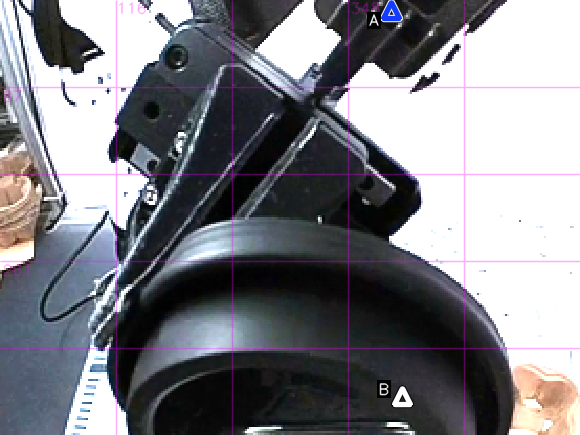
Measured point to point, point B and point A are 9.4 centimeters apart.
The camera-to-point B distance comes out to 6.8 centimeters.
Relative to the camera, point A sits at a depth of 11.4 centimeters.
